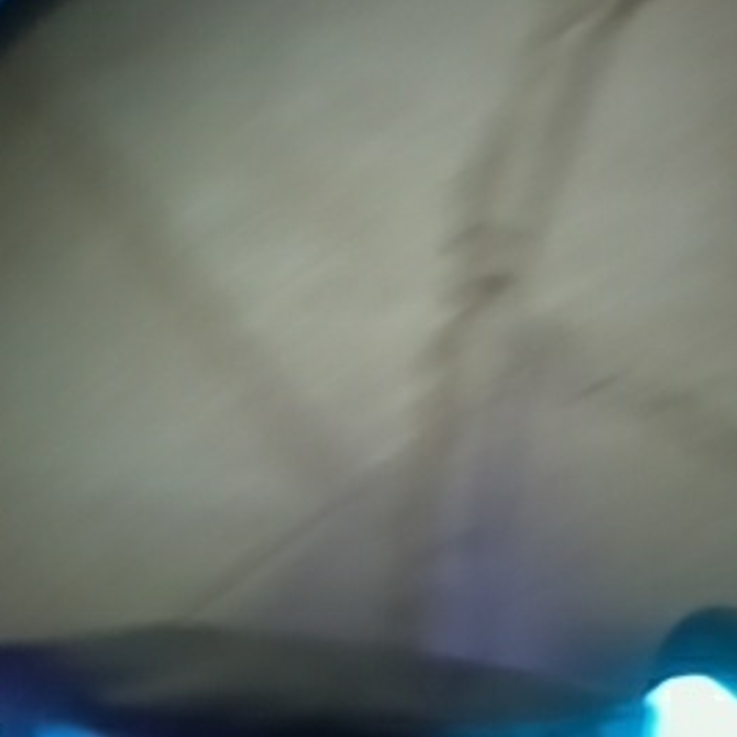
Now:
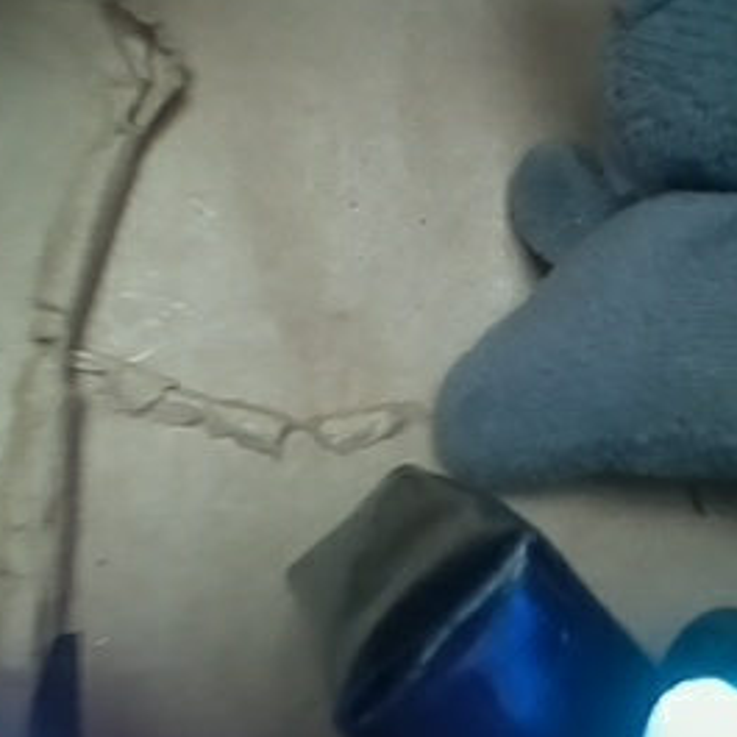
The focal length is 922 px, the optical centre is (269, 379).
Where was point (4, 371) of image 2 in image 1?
[424, 319]
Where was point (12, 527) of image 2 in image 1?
[425, 529]
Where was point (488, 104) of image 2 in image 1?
out of view
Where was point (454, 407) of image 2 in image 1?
out of view
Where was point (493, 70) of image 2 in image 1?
out of view
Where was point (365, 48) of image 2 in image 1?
out of view
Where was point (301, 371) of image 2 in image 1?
out of view
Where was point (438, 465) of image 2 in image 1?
out of view
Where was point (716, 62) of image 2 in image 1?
out of view
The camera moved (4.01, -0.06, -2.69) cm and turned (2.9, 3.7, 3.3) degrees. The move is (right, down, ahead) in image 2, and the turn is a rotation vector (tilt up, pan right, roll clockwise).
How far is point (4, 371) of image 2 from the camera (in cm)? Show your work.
Same point in image 1: (424, 319)
Lens distortion: small
Without the rotation = (424, 319) rotated by (-2.9, -3.7, -3.3) degrees = (361, 359)
Parallax in x = 361 - 4 = 357 px
Pixels from centre = 361 - 269 = 92 px
Depth = (focal length * move right - pixels from centre * move ahead) / parallax = (922 * 4.01 - 92 * (-2.69)) / 357 = (3697.22 - (-247.48)) / 357 = 3944.7 / 357 = 11.0 cm
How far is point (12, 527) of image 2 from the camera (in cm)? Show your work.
Same point in image 1: (425, 529)
Lens distortion: small
Without the rotation = (425, 529) rotated by (-2.9, -3.7, -3.3) degrees = (375, 568)
Parallax in x = 375 - 12 = 363 px
Pixels from centre = 375 - 269 = 106 px
Depth = (focal length * move right - pixels from centre * move ahead) / parallax = (922 * 4.01 - 106 * (-2.69)) / 363 = (3697.22 - (-285.14)) / 363 = 3982.36 / 363 = 11.0 cm
